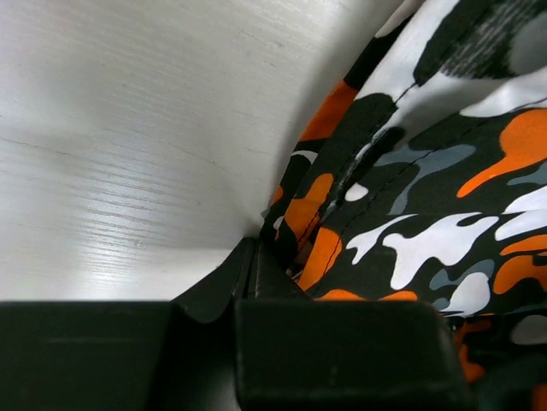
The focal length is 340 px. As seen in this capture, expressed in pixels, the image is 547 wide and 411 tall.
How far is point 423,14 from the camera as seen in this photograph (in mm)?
70

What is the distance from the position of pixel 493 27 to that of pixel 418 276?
10.6 centimetres

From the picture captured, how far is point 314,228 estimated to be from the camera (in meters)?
0.12

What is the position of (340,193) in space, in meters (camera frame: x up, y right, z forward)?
(0.005, 0.023, 0.107)

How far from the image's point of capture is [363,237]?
12.6 centimetres

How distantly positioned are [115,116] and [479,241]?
5.69 inches

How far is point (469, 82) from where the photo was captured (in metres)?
0.08

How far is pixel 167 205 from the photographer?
0.12 meters

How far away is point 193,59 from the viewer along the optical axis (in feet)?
0.24

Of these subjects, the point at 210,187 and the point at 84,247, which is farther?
the point at 84,247

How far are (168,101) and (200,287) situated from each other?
49 mm

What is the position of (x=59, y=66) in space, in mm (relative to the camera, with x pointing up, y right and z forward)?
(31, -45, 72)

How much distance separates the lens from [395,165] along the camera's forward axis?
10.2cm

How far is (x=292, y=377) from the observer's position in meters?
0.03

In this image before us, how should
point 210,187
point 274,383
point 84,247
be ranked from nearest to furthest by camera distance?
point 274,383 → point 210,187 → point 84,247

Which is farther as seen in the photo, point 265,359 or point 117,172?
point 117,172

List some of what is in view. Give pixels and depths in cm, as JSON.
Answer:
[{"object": "shorts", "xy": [410, 232], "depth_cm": 13.0}]

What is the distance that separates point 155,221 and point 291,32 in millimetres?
82
